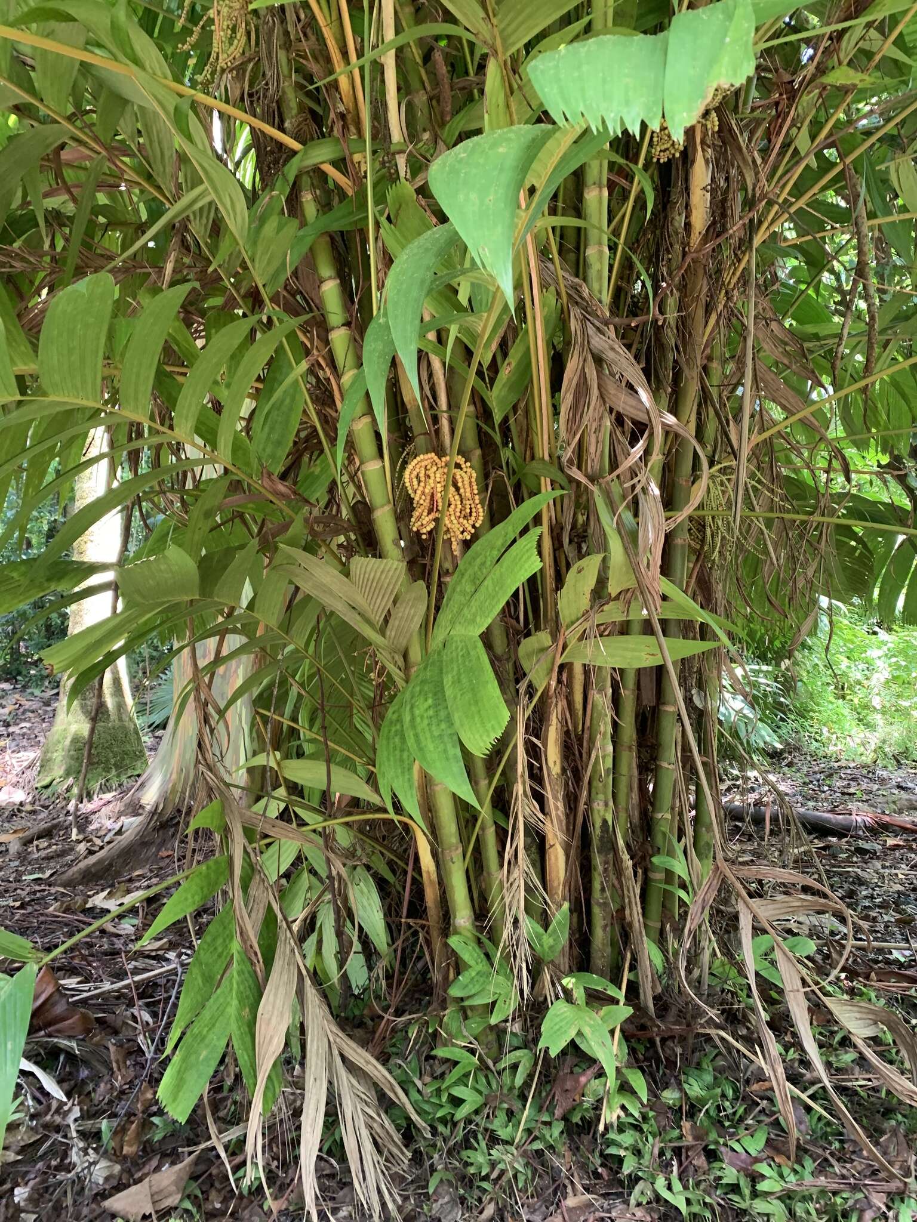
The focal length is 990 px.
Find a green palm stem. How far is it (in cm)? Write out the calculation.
Position in the image: (600, 678)
Opposite edges: (600, 4), (600, 972)
Size in the image = 972 - 4 = 968 px
Actual size ≈ 191.2 cm
Distance = focal length × actual size / size in the image = 990 × 191.2 / 968 = 195.5 cm
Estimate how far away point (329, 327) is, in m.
1.842
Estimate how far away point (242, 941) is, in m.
1.735
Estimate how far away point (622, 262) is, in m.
2.029
